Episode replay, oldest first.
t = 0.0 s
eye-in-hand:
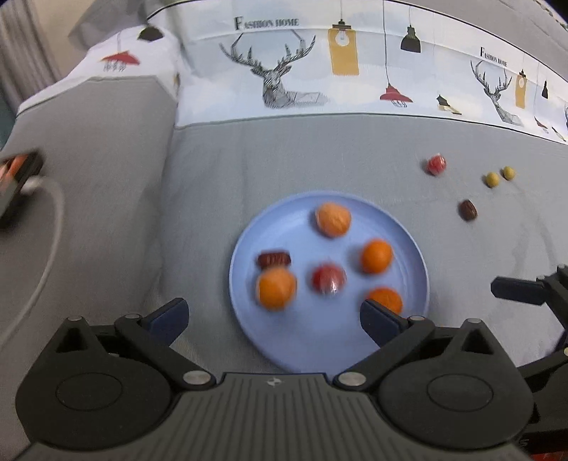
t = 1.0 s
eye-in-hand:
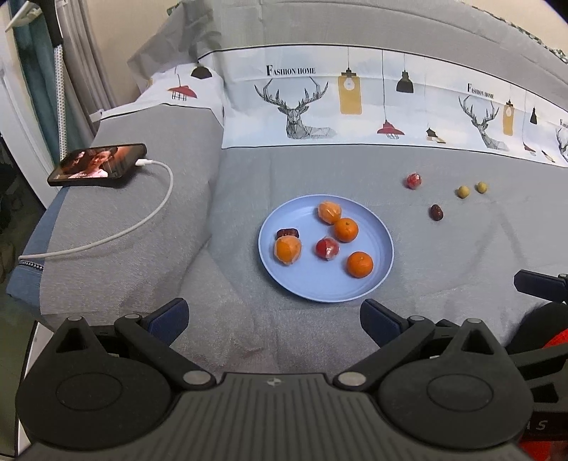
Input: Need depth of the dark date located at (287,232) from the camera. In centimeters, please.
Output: Around 38.6 centimeters.
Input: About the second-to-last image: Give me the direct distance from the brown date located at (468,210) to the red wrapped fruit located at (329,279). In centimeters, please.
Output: Around 23.1 centimeters.
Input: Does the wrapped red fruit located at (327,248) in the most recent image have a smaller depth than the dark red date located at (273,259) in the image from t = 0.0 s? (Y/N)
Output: N.
